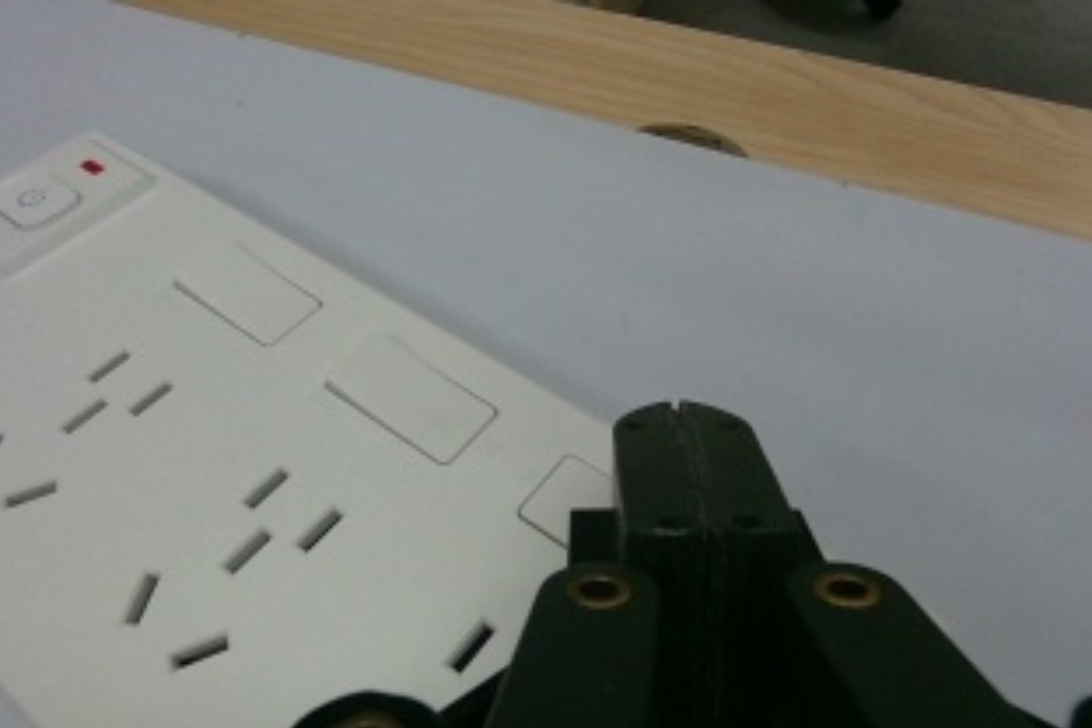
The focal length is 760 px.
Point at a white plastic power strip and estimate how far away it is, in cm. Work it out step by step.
Pixel: (225, 491)
Endpoints: (36, 720), (309, 256)
Size in the image = √((309 − 36)² + (720 − 256)²) = 538 px
Real size ≈ 8.9 cm
Depth = focal length × real size / size in the image = 760 × 8.9 / 538 = 12.6 cm
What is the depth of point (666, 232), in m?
0.19
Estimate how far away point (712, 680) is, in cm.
8.0
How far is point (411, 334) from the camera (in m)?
0.14
